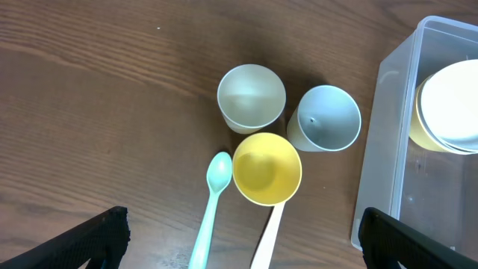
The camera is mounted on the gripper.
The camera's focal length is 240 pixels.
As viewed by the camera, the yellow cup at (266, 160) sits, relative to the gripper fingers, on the right.
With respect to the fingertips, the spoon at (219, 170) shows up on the left side of the frame.
